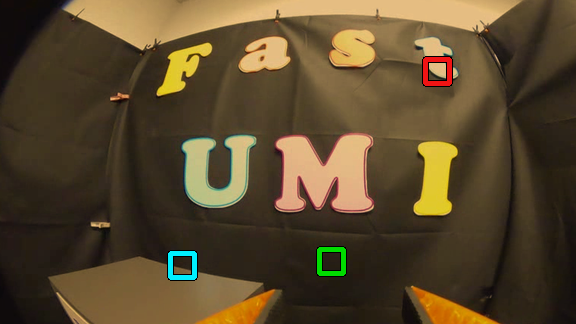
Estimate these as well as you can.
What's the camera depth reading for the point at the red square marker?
79.4 centimeters
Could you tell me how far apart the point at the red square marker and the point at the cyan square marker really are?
143.9 centimeters
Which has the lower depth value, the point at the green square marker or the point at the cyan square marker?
the point at the green square marker
